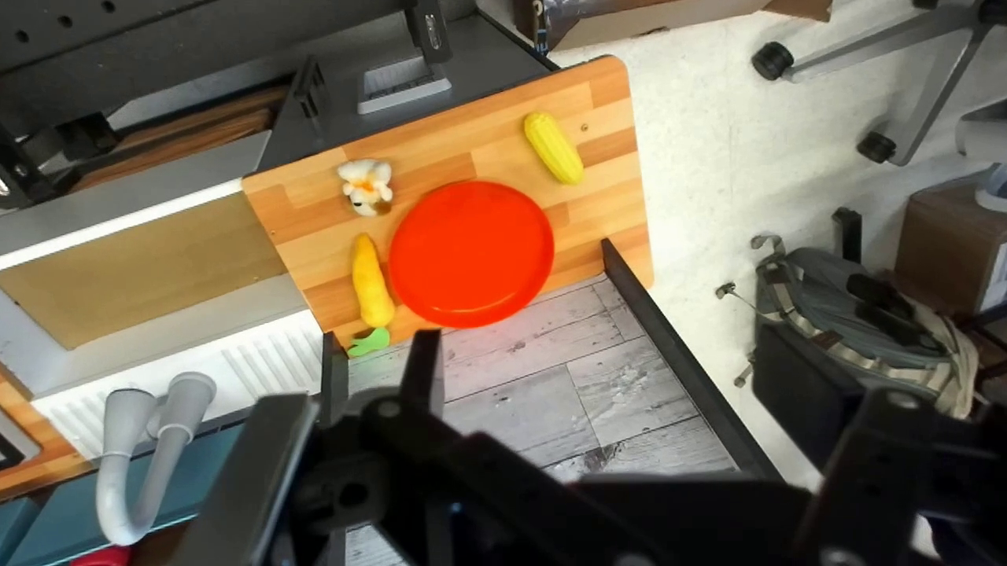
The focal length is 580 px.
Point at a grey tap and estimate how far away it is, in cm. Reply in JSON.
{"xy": [174, 439], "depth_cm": 60.0}
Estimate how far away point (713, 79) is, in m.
1.14
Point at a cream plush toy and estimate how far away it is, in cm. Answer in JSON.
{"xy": [367, 186], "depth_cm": 55.2}
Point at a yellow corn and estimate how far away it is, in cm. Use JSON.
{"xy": [555, 148], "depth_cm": 57.8}
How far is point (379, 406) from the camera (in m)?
0.11
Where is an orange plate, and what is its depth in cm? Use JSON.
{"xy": [472, 252], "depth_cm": 63.3}
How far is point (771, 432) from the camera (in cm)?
159.4
